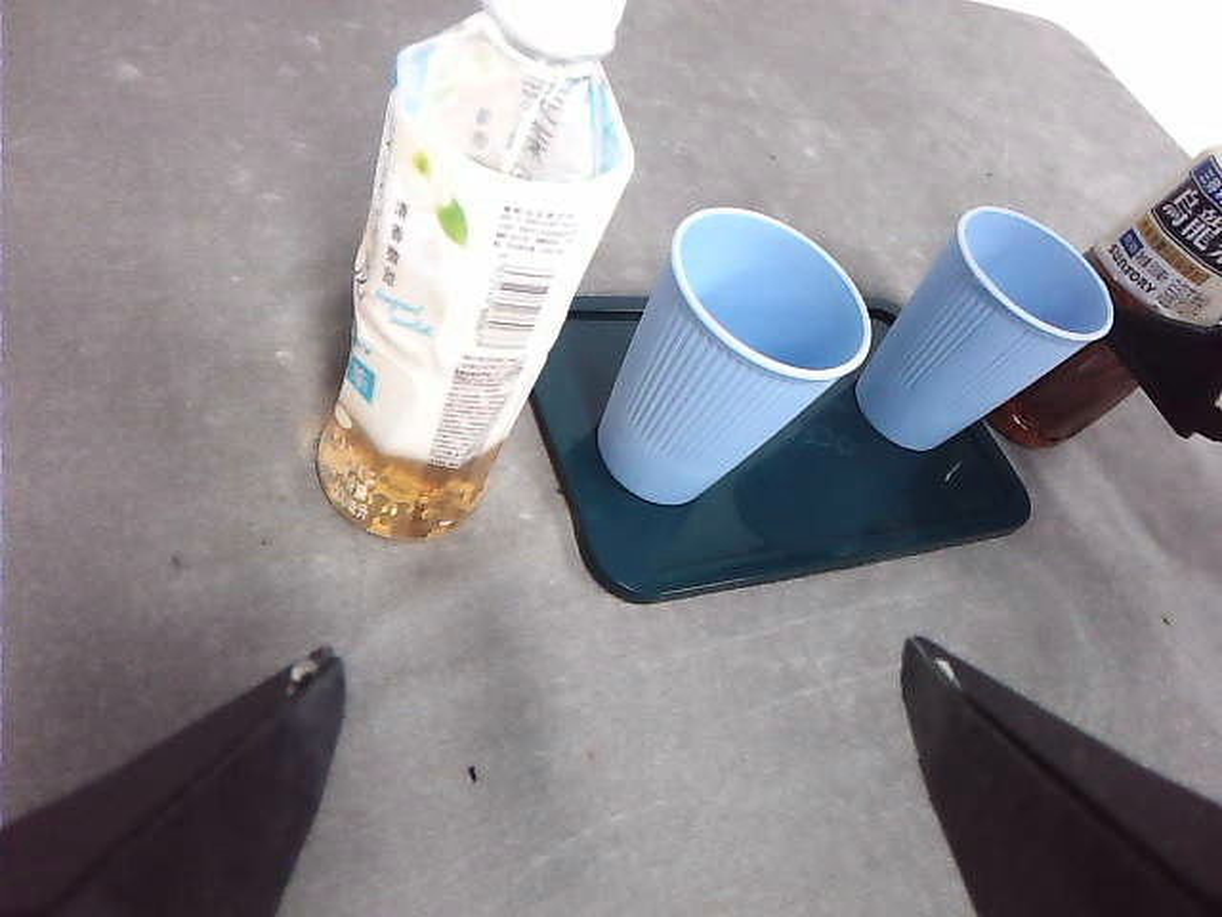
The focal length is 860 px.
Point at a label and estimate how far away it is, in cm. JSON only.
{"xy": [472, 256], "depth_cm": 21.9}
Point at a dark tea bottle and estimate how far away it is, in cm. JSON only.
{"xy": [1159, 262], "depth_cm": 41.0}
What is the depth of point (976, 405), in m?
0.432
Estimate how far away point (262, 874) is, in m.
0.100
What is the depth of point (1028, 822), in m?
0.089
